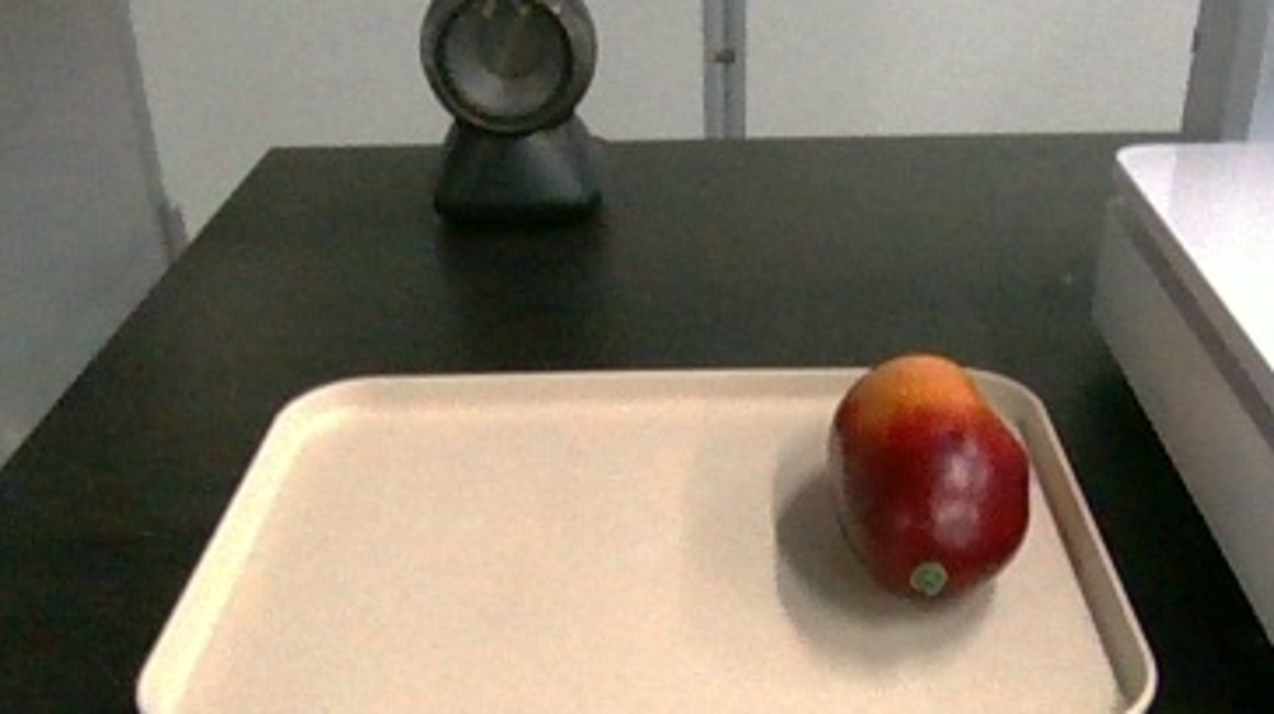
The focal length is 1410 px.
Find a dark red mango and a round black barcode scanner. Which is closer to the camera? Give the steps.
Dark red mango: pixel (932, 477), depth ≈ 43.0 cm
Round black barcode scanner: pixel (516, 82), depth ≈ 73.5 cm
Depths: 43.0 < 73.5
Answer: dark red mango
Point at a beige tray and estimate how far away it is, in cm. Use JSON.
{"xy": [523, 586], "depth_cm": 47.3}
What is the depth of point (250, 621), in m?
0.46
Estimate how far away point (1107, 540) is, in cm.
48.3
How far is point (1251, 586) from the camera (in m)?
0.42
